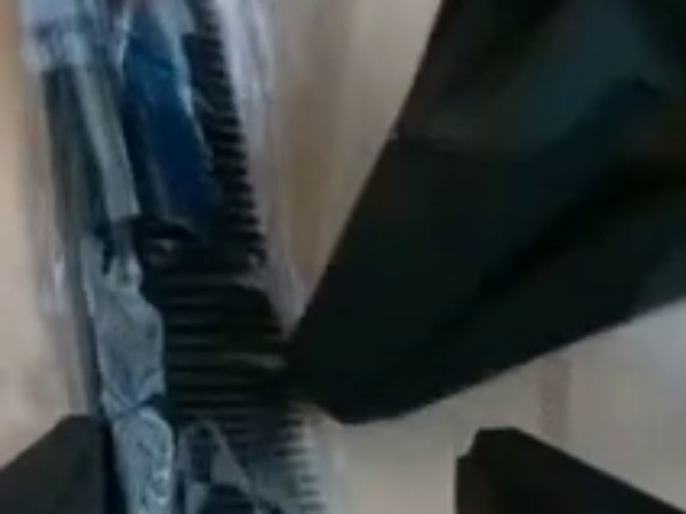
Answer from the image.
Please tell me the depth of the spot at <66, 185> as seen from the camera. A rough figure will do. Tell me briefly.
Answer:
About 108 millimeters from the camera.
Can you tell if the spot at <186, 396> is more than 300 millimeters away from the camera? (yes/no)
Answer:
No
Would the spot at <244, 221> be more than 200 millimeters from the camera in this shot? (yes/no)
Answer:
No
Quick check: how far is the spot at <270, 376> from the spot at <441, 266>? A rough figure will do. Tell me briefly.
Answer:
Just about 23 millimeters.
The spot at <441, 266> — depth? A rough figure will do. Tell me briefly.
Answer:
116 millimeters or so.
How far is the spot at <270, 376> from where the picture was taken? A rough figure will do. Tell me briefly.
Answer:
I'd say 119 millimeters.
